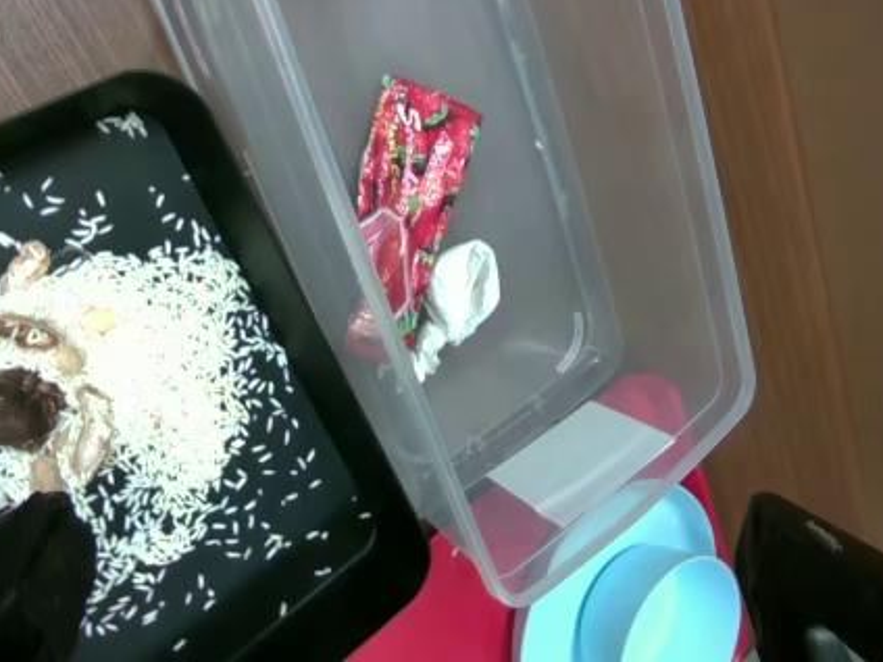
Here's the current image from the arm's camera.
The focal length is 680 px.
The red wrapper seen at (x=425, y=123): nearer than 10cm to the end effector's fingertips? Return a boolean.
False

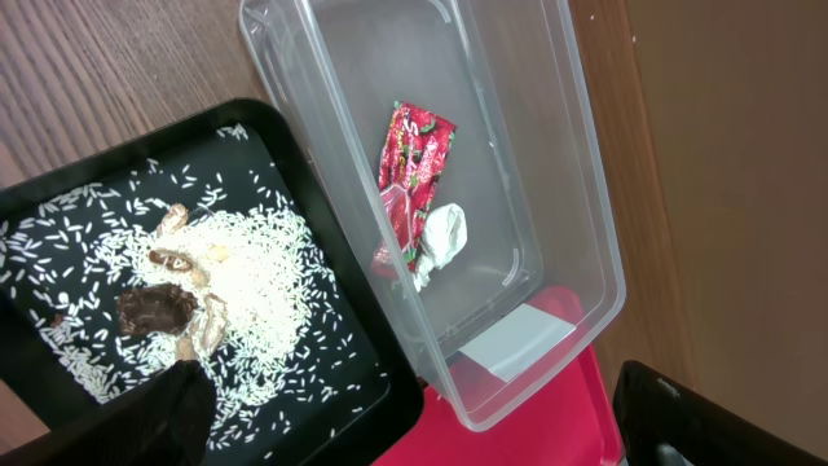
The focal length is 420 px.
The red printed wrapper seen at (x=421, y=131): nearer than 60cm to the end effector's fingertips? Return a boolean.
True

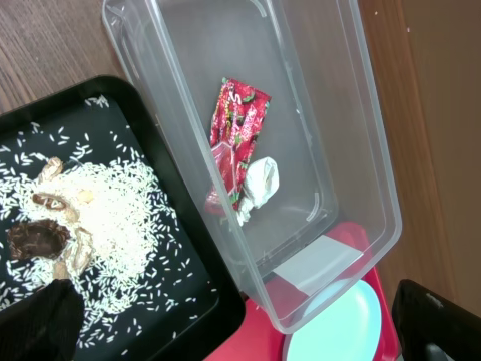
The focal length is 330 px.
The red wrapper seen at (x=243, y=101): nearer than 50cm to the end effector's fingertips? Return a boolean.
True

